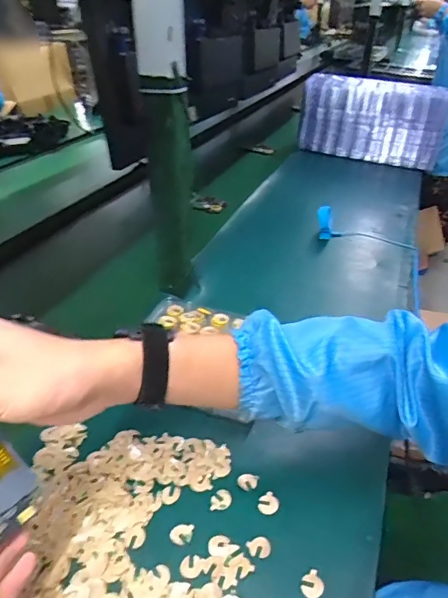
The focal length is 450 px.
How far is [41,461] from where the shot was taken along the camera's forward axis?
17.68 inches

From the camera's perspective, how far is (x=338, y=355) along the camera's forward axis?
36.1 cm

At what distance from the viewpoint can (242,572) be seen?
0.370 metres

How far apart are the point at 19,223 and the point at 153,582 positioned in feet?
3.533

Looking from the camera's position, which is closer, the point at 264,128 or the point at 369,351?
the point at 369,351

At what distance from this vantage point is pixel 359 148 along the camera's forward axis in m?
1.296

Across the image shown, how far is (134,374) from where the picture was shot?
13.12 inches

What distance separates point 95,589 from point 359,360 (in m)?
0.274

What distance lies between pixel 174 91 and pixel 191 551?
46.6cm

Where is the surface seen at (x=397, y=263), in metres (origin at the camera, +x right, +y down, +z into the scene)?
(0.314, -0.064, 0.799)

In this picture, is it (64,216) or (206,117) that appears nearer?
(64,216)

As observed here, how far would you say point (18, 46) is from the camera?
223.0cm

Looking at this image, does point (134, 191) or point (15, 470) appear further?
point (134, 191)

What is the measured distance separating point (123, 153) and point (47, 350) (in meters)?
0.724

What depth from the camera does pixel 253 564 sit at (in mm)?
376

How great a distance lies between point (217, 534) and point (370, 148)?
3.877 ft

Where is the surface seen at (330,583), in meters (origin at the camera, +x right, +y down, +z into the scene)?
(0.087, 0.231, 0.363)

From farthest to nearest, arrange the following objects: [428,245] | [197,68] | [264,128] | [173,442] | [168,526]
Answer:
1. [264,128]
2. [428,245]
3. [197,68]
4. [173,442]
5. [168,526]

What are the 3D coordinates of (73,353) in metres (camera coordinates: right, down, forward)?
(-0.106, 0.038, 0.324)

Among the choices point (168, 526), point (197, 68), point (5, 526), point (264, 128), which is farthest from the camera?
point (264, 128)

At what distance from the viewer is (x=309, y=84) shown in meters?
1.313

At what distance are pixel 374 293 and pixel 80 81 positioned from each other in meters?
1.543

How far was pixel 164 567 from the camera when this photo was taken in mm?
373
